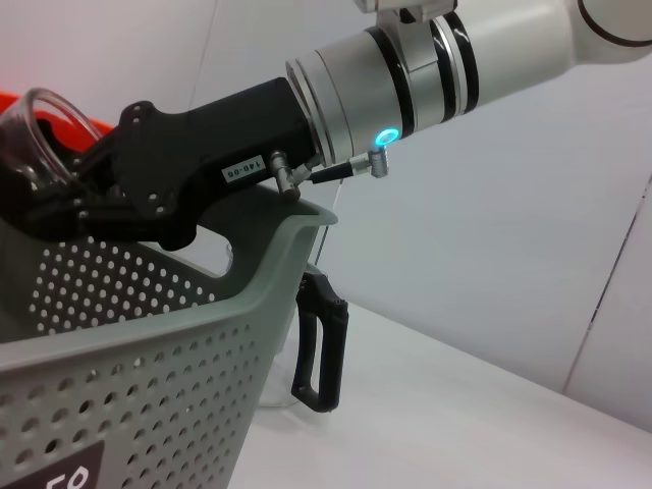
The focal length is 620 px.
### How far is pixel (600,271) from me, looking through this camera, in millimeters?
About 779 mm.

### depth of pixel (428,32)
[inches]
About 11.6 in.

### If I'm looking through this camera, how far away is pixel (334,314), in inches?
About 18.5 in.

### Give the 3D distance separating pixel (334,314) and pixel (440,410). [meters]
About 0.210 m.

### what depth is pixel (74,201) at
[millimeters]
About 328 mm.

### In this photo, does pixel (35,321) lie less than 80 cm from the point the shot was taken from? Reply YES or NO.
YES.

